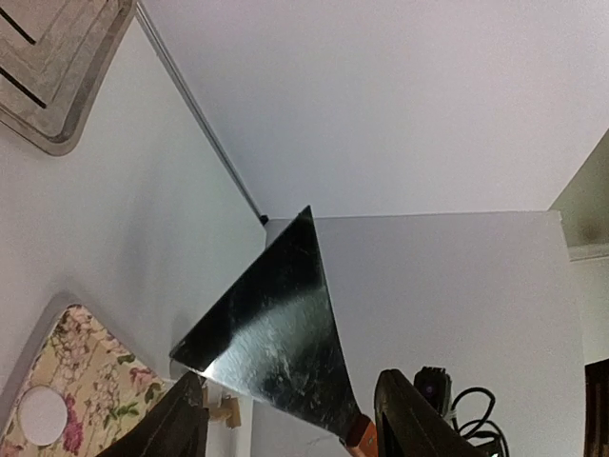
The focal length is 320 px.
Between point (421, 265) and point (337, 146), the object deeper in the scene is point (421, 265).
Relative to the camera, point (112, 350) sits at a depth of thirty centimetres.
A string stretched from point (421, 265) to point (494, 197) would measure thirty centimetres.
The distance from the camera to point (503, 19) is thirty-five centimetres.
Comparing point (494, 197) and point (204, 70), the more distant object is point (494, 197).
Point (504, 182) lies at roughly seventy-four centimetres from the camera.
